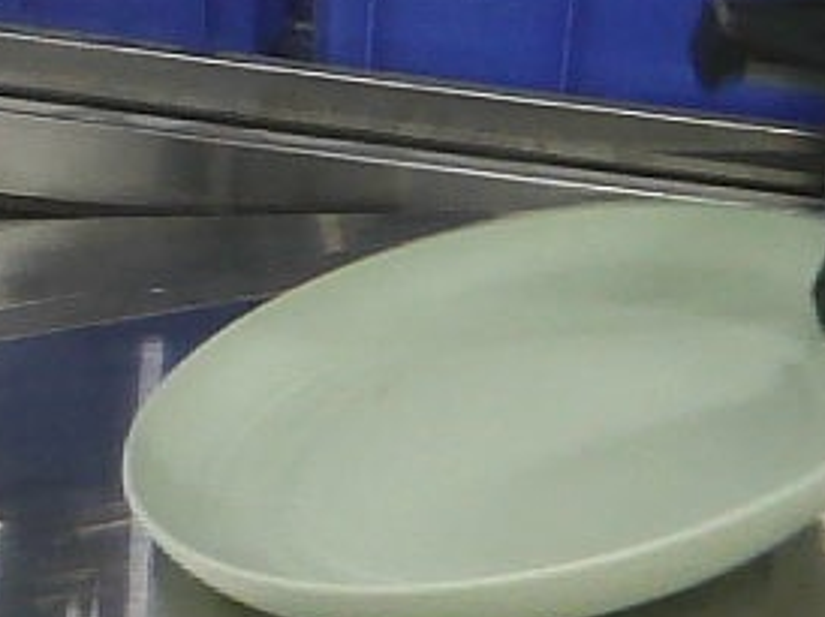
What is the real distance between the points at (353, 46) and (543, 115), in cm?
10.6
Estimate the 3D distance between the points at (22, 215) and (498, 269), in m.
0.388
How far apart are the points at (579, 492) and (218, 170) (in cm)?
38.6
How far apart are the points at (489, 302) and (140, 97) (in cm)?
31.9
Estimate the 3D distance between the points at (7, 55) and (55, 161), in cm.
6.8
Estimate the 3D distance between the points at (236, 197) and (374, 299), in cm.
24.2
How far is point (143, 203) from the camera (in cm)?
71.2
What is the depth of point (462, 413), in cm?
45.4
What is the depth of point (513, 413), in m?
0.447
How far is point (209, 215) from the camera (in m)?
0.711
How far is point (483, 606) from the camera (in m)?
0.314
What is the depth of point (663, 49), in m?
0.763
